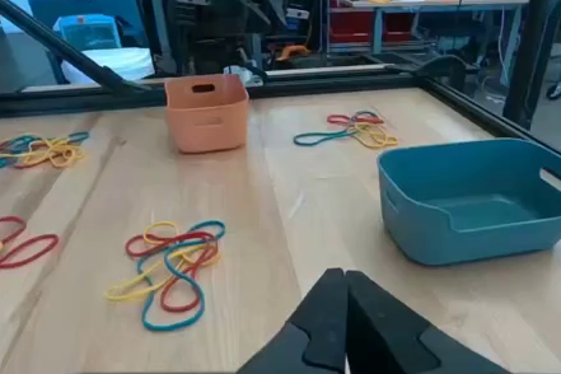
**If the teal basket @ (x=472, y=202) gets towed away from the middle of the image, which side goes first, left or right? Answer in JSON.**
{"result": "right"}

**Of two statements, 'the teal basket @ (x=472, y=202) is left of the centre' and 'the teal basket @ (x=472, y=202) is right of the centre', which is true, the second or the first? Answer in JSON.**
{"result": "the second"}

